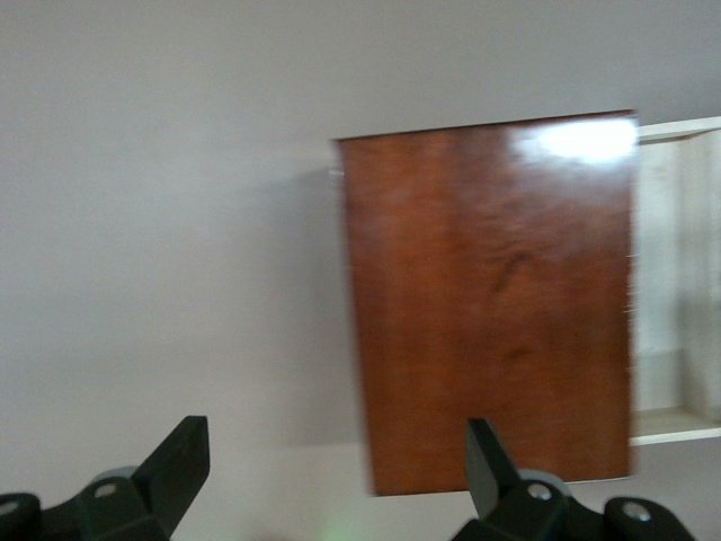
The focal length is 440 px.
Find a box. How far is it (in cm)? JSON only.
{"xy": [490, 298], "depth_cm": 39.6}
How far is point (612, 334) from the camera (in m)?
0.40
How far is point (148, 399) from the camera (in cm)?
65.3
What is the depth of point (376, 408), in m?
0.42
